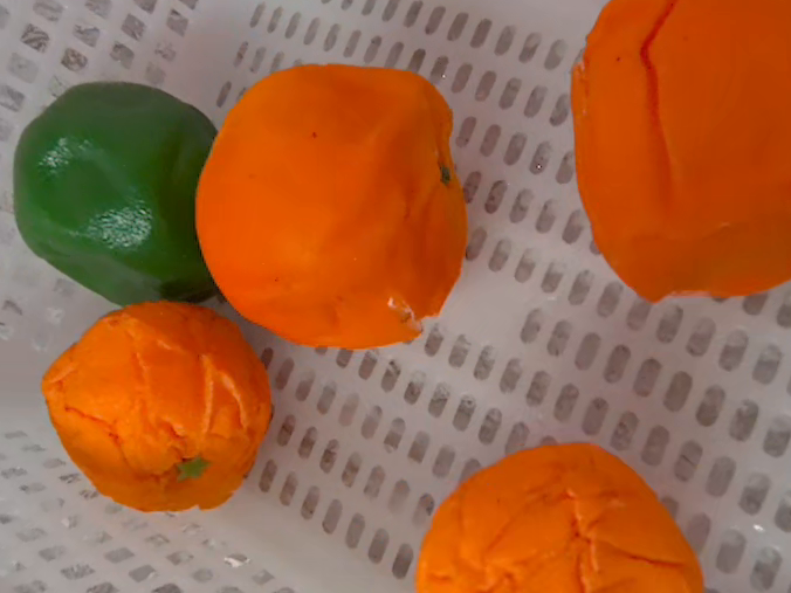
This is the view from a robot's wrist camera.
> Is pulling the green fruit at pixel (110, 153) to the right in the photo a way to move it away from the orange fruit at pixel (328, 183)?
no
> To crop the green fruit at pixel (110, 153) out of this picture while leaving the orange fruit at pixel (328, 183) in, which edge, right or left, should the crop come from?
left
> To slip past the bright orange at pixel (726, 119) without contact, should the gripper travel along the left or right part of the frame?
left
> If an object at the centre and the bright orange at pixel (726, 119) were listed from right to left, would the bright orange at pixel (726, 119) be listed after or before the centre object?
before
